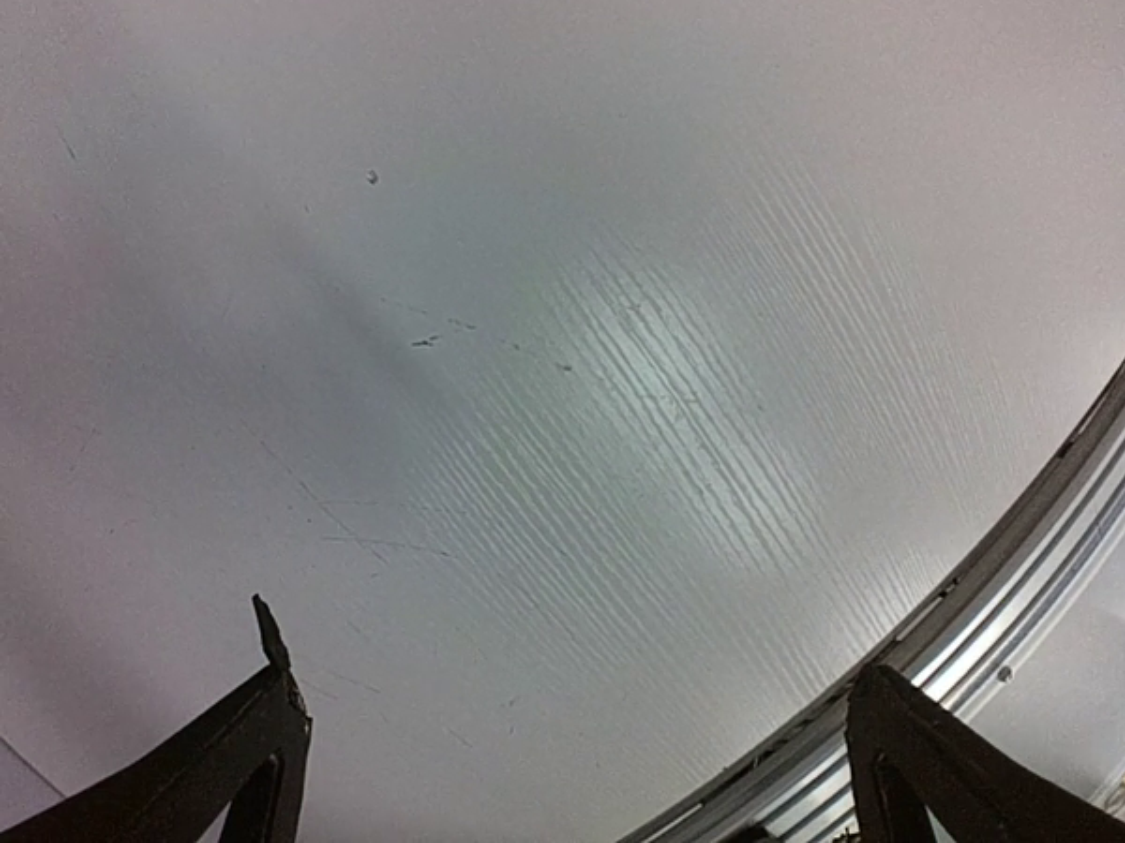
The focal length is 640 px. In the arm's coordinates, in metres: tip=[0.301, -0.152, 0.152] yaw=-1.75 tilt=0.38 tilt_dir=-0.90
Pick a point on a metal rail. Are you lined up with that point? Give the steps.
Metal rail: pixel (1050, 525)
Going straight down, the gripper lands at: (480, 461)
Gap right in the picture: about 0.337 m
Gap up in the picture: about -0.071 m
Picture right, in the arm's axes = (cos(yaw), sin(yaw)) = (cos(-1.75), sin(-1.75)) = (-0.178, -0.984)
Picture up, in the arm's axes = (-sin(yaw), cos(yaw)) = (0.984, -0.178)
Move = gap right * picture right + gap up * picture up = 0.337 * (-0.178, -0.984) + (-0.071) * (0.984, -0.178) = (-0.130, -0.319) m
Target = tip + move = (0.301, -0.152) + (-0.130, -0.319) = (0.171, -0.471) m
Length of the move = sqrt((-0.130)^2 + (-0.319)^2) = 0.344 m
Lined up (within 0.02 m)? 0.344 >= 0.02, so no
